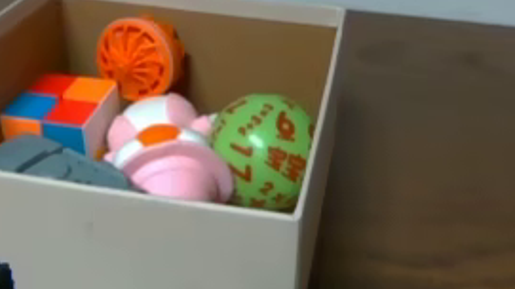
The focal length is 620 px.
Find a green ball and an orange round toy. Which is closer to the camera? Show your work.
Green ball: pixel (261, 124), depth ~ 32.4 cm
Orange round toy: pixel (139, 52), depth ~ 36.3 cm
Depths: 32.4 < 36.3
Closer: green ball
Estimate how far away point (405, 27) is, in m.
0.586
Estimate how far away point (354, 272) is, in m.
0.323
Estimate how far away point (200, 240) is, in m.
0.217
